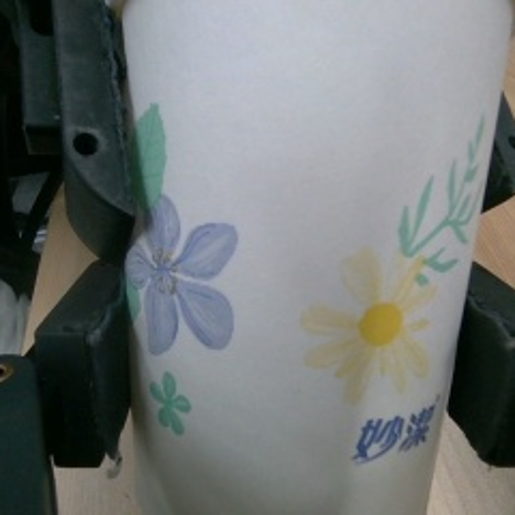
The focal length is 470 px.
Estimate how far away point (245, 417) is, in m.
0.064
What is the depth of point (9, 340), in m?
0.289
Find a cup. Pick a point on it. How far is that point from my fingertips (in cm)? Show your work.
Where the fingertips would meet: pixel (278, 292), depth ~ 11.2 cm
Cup: pixel (292, 247), depth ~ 5.7 cm
Forward = object depth - fingertip depth = 5.7 - 11.2 = -5.5 cm
Right of the fingertips ~ -0.3 cm
Down from the fingertips ~ -1.0 cm
Distance = sqrt(forward**2 + right**2 + down**2) = sqrt((-5.5)**2 + (-0.3)**2 + (-1.0)**2) = 5.6 cm
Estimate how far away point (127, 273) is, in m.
0.072
